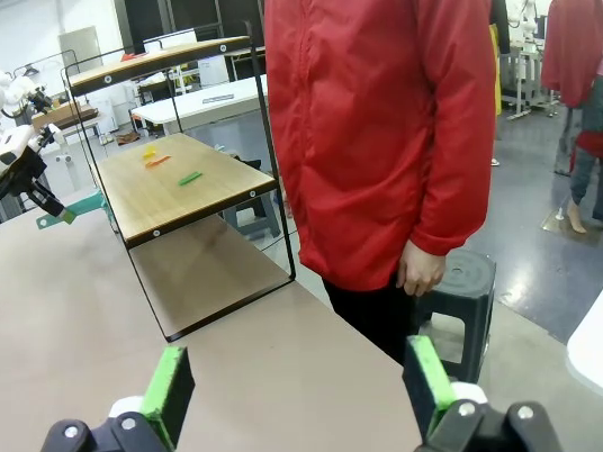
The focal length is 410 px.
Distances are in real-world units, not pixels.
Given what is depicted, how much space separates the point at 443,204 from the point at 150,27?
715.8cm

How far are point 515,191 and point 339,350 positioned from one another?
2.350 metres

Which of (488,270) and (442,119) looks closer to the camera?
(442,119)

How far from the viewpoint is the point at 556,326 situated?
1367 millimetres

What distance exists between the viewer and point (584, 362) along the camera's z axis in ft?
1.209

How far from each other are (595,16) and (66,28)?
6403 millimetres

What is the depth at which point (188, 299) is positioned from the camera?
0.580 metres

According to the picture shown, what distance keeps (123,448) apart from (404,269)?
0.551 m

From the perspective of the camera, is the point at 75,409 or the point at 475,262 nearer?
the point at 75,409

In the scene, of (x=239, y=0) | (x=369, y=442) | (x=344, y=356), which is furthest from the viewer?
(x=239, y=0)

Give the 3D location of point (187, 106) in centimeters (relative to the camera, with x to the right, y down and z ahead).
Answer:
(-58.1, -61.9, 196.2)

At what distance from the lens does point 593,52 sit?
4.699 feet

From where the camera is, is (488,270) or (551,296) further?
(551,296)

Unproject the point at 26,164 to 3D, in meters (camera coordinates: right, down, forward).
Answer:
(-0.469, -0.108, 0.576)

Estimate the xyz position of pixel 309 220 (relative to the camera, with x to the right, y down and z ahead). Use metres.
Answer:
(0.013, -0.008, 0.640)

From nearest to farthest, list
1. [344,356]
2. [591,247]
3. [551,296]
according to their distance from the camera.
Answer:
[344,356], [551,296], [591,247]

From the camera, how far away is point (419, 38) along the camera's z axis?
0.454 meters

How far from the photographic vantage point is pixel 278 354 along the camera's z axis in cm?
46.7

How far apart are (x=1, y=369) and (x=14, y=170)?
328 millimetres

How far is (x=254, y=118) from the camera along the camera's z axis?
4.264 m

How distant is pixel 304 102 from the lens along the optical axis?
22.67 inches

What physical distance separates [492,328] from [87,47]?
6395mm

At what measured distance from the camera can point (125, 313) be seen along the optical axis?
0.565 m
